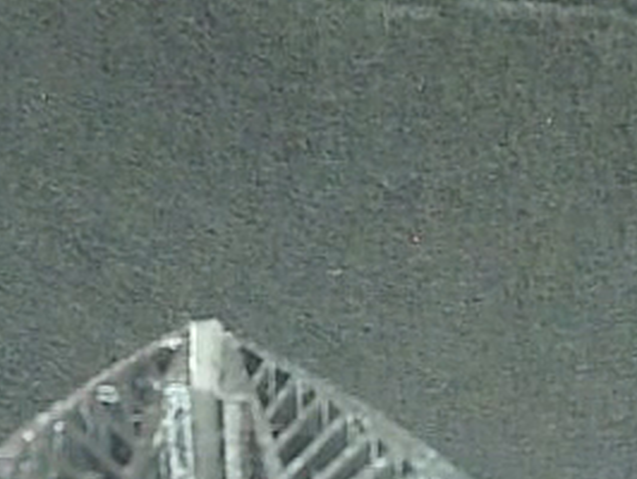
Distance (the surface at [192, 118], the surface at [484, 386]): 106mm
depth to the surface at [255, 92]: 289mm
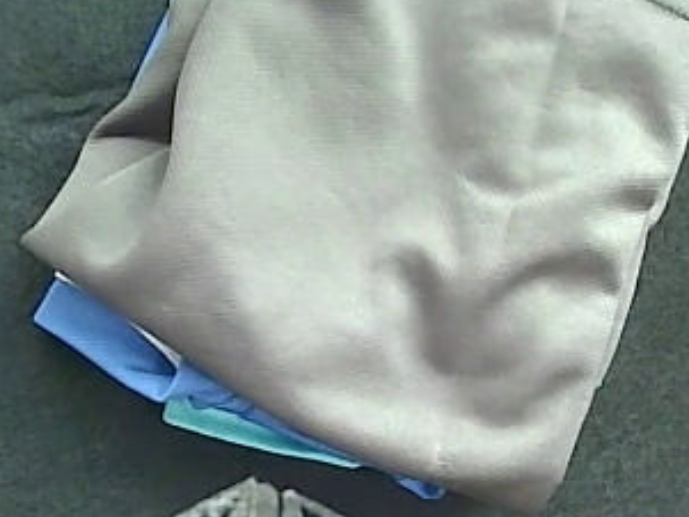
Distance (the surface at [415, 277], the surface at [97, 428]): 105mm
depth to the surface at [399, 241]: 299mm
